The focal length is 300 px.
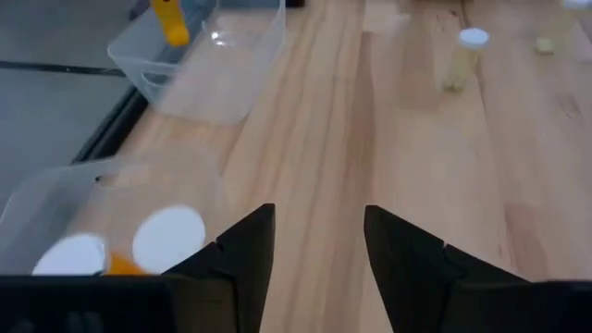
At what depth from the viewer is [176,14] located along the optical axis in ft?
0.93

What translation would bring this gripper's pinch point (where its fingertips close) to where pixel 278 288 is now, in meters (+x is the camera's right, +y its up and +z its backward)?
(-0.025, -0.073, -0.123)

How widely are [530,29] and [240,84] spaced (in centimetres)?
38.9

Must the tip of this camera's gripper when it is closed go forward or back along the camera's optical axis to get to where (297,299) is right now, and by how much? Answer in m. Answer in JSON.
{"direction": "forward", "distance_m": 0.117}

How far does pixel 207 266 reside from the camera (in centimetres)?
6.2

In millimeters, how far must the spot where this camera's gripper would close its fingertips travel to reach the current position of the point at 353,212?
160

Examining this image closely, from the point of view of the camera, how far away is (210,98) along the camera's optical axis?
319mm

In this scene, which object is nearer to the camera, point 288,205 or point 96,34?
point 288,205

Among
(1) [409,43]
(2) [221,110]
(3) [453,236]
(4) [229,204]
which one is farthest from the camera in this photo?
(1) [409,43]

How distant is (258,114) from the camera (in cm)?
34.3

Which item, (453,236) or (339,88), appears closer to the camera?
(453,236)

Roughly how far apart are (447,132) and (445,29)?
19.2 centimetres

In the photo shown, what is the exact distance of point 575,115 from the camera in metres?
0.30

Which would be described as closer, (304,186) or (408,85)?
(304,186)

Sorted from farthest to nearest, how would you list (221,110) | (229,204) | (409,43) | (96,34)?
1. (96,34)
2. (409,43)
3. (221,110)
4. (229,204)

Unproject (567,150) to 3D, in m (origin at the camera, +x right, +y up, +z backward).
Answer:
(0.255, 0.018, -0.281)

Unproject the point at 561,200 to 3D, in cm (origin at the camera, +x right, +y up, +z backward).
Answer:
(22.6, -2.6, -25.3)

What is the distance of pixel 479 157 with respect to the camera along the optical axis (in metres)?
0.28

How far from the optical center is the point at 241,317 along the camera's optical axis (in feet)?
0.21

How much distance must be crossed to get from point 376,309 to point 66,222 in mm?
248

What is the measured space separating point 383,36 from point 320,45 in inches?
3.45

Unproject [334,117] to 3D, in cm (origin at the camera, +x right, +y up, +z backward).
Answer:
(4.0, 5.8, -33.0)

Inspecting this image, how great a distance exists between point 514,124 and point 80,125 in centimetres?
203.7

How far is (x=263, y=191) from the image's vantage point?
28.3 cm

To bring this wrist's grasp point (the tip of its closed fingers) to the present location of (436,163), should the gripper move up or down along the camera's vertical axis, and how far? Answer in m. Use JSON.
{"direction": "up", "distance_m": 0.025}

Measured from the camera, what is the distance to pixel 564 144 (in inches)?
11.20

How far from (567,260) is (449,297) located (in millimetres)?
246
